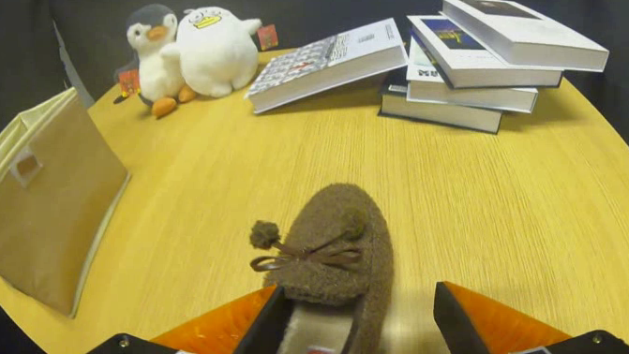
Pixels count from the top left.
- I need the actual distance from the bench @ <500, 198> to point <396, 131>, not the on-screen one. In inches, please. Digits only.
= 6.2
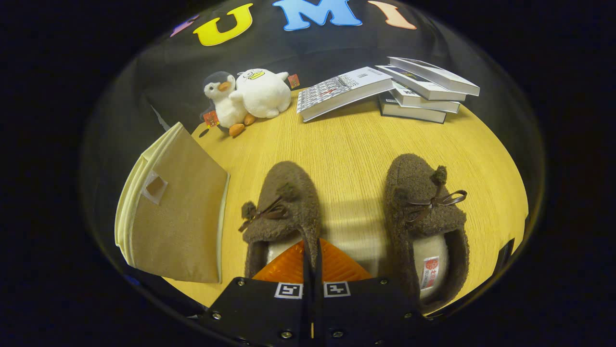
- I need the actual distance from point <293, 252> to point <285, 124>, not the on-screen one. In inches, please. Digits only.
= 13.9
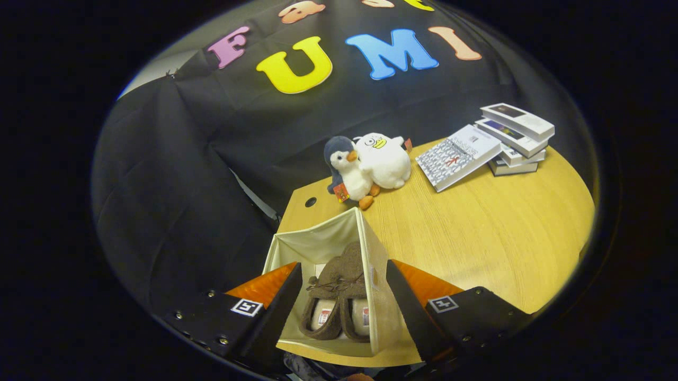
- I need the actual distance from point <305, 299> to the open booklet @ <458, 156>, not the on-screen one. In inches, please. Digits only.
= 22.4
